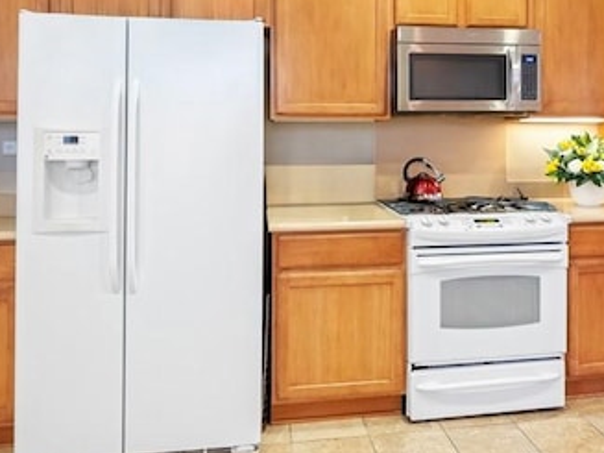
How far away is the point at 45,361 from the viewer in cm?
247

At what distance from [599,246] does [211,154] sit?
194 cm

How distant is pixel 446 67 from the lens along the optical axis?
293cm

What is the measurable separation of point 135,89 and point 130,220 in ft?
1.67

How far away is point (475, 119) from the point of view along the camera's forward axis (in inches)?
133

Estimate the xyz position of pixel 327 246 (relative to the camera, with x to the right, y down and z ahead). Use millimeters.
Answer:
(123, 81, 2757)

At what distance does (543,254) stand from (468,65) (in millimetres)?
1006

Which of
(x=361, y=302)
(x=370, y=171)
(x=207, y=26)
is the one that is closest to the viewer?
(x=207, y=26)

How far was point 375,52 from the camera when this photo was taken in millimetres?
2943

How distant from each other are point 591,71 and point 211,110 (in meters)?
2.10

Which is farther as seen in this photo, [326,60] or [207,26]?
[326,60]

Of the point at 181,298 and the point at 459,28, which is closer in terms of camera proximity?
the point at 181,298

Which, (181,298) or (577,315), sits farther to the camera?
(577,315)

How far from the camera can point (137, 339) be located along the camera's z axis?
2485mm

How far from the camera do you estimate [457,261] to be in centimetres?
275

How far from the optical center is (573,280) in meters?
2.91

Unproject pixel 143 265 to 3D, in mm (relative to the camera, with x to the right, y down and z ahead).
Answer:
(-616, 138, 2436)

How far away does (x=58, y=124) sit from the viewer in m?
2.31

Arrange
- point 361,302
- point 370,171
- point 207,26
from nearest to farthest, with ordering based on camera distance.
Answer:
point 207,26 < point 361,302 < point 370,171

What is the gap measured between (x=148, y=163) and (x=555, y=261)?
1.90 m

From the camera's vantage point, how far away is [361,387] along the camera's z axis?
2.85 meters

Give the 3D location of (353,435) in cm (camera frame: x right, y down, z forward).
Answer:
(24, 90, 278)

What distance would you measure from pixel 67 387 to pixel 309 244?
1.11 m
